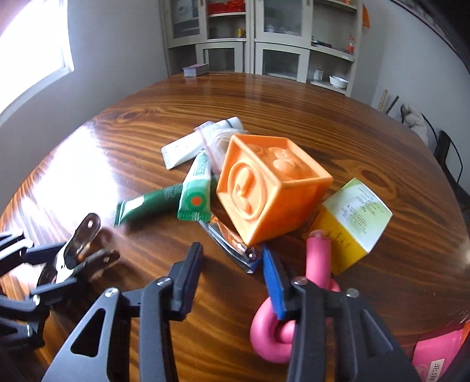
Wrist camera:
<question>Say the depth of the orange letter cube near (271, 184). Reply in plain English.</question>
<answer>3.6 inches from the camera.</answer>
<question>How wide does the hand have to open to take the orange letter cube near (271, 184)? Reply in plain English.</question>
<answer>About 2.8 inches, judging by the image.</answer>
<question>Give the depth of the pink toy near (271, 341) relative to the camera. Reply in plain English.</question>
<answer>Close to 2.9 inches.</answer>
